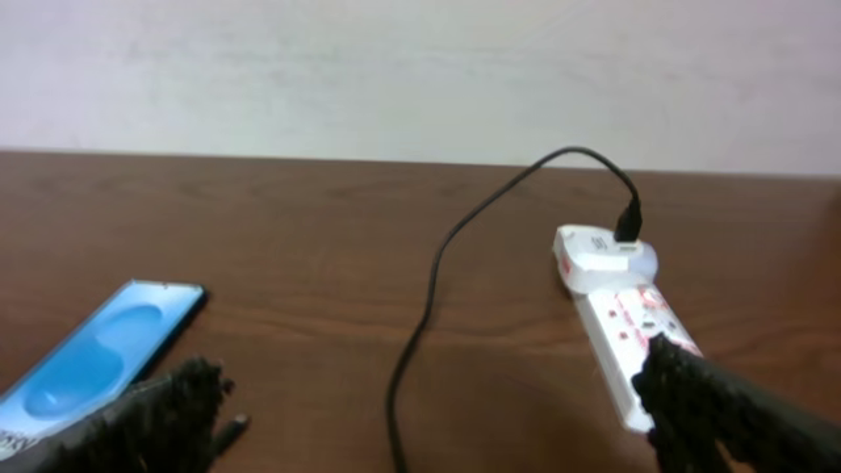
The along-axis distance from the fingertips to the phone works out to sixteen centimetres.
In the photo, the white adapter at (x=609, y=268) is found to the right of the gripper.
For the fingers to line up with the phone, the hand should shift twenty-two centimetres to the left.
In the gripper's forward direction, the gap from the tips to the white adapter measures twenty-two centimetres.
